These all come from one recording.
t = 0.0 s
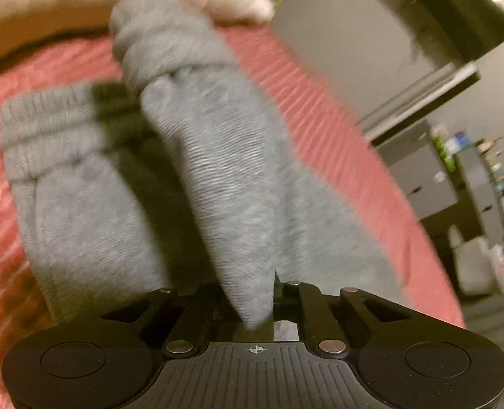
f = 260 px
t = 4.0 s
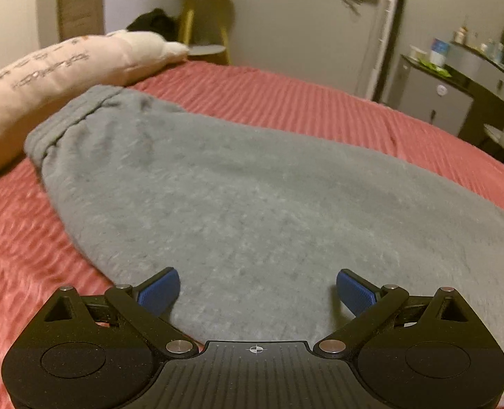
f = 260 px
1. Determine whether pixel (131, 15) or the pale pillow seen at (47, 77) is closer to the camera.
the pale pillow seen at (47, 77)
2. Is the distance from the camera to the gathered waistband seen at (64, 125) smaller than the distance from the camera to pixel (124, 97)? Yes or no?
yes
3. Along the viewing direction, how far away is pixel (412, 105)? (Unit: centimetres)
111.5 cm
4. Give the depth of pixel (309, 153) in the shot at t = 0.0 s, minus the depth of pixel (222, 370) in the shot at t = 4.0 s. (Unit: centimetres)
26.1 cm
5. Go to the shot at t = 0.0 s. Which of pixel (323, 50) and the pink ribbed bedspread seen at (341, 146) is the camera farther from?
pixel (323, 50)
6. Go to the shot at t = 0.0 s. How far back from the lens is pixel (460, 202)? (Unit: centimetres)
112.0 cm
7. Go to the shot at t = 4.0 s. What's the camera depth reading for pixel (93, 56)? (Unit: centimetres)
31.8 cm
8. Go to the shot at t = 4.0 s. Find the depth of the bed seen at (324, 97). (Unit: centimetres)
42.4 cm
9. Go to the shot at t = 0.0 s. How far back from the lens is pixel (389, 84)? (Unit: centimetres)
135.8 cm
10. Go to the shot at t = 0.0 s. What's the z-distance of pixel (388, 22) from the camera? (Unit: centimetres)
111.6 cm
